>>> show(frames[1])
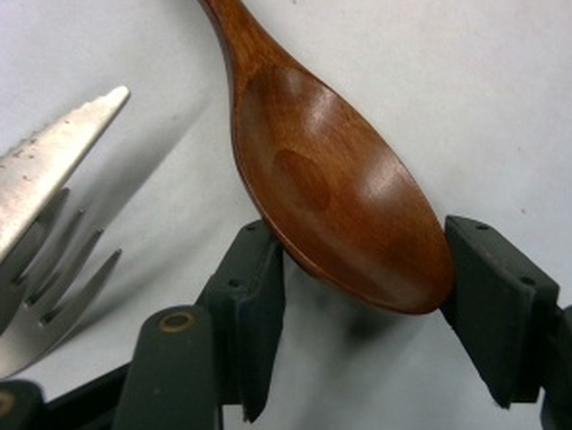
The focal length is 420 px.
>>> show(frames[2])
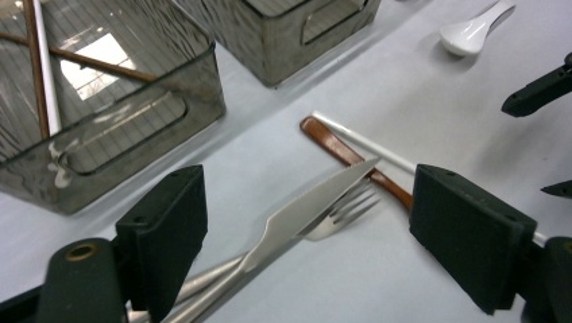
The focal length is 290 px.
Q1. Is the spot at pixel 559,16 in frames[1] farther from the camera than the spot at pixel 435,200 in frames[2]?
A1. Yes

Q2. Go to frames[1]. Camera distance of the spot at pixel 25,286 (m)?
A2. 0.107 m

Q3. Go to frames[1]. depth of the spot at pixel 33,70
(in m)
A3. 0.116 m

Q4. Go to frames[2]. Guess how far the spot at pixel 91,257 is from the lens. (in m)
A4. 0.061 m

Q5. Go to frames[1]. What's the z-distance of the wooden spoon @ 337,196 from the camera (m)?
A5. 0.085 m

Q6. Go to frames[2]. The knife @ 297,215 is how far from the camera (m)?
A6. 0.207 m

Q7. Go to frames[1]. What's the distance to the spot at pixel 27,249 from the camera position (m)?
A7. 0.101 m

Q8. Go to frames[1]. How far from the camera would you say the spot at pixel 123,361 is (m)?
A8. 0.111 m

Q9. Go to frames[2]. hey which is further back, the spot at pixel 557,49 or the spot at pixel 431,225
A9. The spot at pixel 557,49

